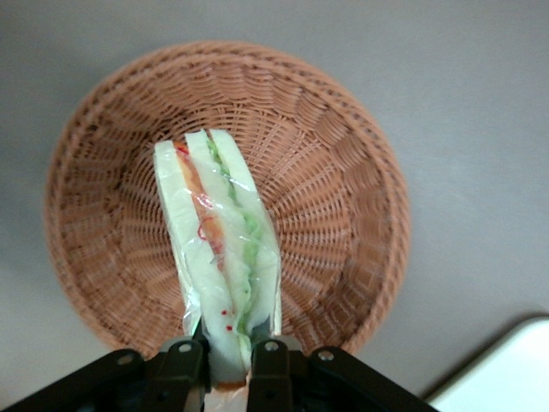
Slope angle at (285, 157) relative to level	6°
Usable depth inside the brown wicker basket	1.7 inches
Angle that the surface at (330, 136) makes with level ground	62°
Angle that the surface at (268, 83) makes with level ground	55°
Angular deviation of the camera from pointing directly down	15°
